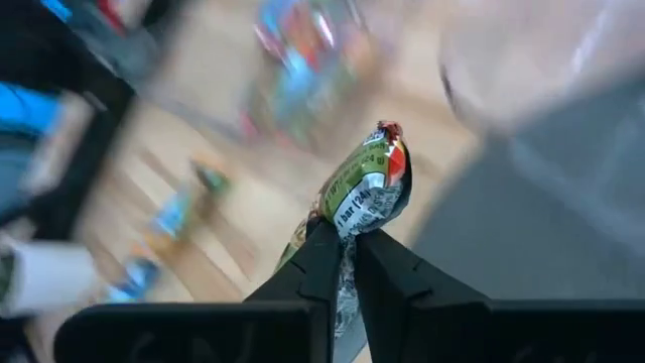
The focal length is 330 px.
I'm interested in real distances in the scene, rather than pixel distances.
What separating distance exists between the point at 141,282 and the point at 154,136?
175 millimetres

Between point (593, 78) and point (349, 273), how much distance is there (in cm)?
21.4

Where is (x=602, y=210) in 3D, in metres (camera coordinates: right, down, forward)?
(0.164, 0.017, 0.190)

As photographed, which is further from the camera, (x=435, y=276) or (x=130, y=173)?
(x=130, y=173)

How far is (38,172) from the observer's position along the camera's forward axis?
522mm

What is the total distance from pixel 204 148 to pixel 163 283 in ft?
0.498

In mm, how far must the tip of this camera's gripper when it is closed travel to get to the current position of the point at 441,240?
142

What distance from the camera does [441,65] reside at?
0.830ft

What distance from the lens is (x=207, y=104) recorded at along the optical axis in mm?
373

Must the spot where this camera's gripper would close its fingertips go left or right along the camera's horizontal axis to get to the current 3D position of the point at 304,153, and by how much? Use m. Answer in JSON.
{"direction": "left", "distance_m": 0.026}

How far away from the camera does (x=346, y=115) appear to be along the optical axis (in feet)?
0.925

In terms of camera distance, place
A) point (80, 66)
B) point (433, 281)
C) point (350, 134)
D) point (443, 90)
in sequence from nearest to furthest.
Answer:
point (433, 281)
point (443, 90)
point (350, 134)
point (80, 66)

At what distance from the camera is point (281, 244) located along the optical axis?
29.0cm

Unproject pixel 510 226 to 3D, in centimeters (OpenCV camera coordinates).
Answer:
(12.2, 2.9, 21.0)

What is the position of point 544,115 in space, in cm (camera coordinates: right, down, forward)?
(14.6, -4.3, 21.3)

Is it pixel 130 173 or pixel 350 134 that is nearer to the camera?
pixel 350 134

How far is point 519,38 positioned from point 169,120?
36.8 centimetres

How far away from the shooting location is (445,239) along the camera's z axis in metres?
0.227

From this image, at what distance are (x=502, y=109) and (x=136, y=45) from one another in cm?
44.2

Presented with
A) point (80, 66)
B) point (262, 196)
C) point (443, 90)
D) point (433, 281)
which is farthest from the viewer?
point (80, 66)

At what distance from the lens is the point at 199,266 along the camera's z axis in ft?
1.087

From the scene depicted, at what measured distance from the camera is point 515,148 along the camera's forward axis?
0.712 feet

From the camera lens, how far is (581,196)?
0.642ft

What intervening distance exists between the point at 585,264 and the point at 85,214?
1.787ft

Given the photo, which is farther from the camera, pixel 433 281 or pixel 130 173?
pixel 130 173

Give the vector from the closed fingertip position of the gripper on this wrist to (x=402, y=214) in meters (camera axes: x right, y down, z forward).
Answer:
(0.050, 0.006, 0.136)

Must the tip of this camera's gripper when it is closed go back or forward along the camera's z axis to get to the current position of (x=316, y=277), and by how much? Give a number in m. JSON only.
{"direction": "back", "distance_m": 0.042}
